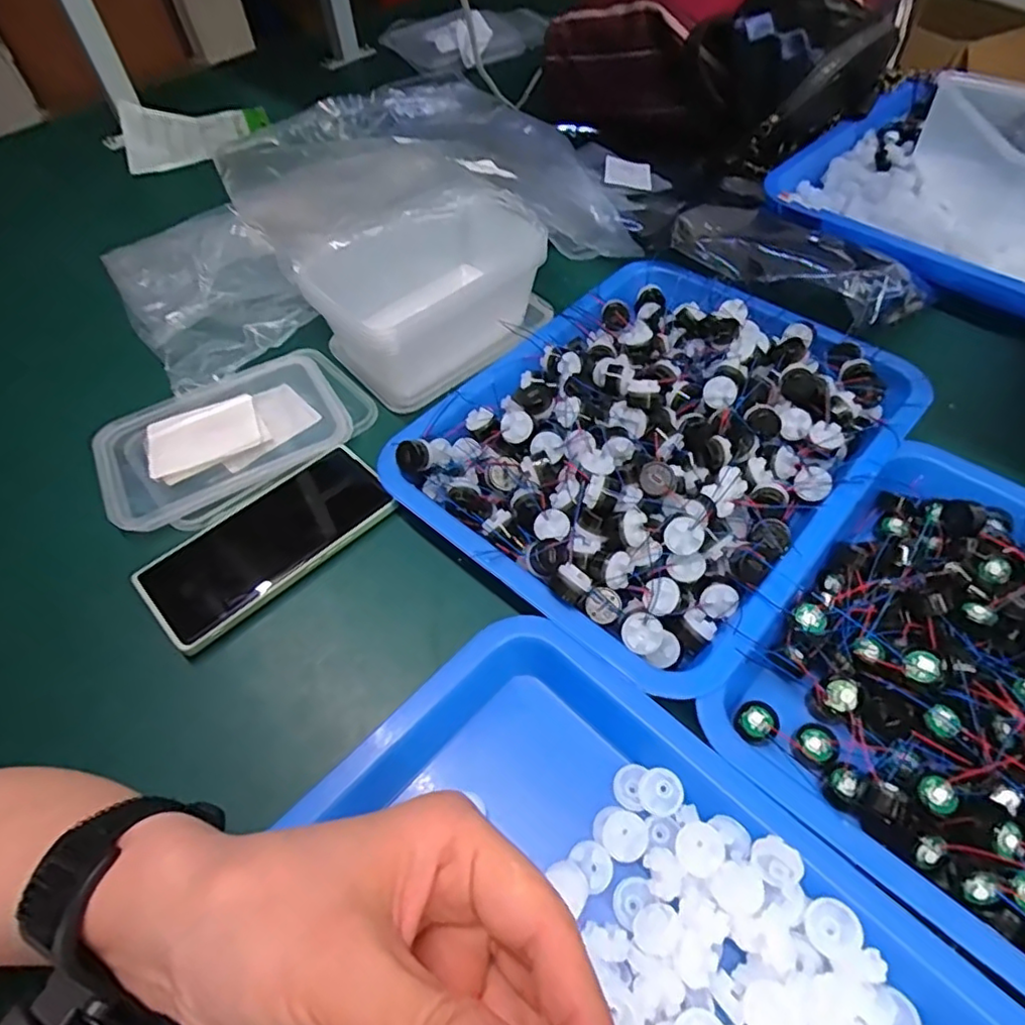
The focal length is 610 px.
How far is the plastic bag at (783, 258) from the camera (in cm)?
51.6
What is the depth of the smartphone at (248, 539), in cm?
40.7
